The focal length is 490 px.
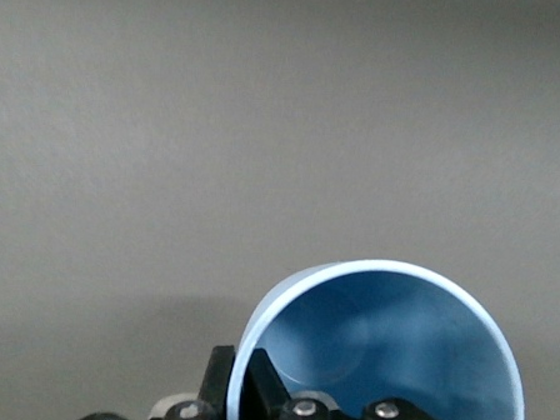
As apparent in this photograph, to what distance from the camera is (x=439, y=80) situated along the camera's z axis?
332mm

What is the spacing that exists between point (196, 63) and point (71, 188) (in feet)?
0.389

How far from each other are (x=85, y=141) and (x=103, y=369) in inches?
5.95

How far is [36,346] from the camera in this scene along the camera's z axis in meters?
0.314

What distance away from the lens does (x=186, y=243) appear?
32.1cm

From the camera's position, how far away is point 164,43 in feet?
1.076

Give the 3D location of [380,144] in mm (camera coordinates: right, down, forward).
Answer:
(68, -44, 328)

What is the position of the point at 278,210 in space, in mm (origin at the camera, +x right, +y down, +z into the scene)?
(-1, 0, 324)

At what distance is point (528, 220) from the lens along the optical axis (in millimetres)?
328

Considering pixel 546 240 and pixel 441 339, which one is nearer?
pixel 441 339

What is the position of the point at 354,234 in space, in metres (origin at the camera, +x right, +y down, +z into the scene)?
(0.050, 0.016, 0.324)

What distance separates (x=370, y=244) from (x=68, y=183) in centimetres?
20.6

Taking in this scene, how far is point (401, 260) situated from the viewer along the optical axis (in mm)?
324

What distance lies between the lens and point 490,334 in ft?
0.521

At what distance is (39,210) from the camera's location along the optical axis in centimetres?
31.9

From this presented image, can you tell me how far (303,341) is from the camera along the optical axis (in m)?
0.234

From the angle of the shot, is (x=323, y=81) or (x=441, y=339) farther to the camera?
(x=323, y=81)

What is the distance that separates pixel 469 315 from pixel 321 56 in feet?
0.725

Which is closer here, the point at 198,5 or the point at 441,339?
the point at 441,339

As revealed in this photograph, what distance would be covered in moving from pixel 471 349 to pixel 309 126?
0.198 m

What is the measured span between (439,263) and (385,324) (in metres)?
0.133
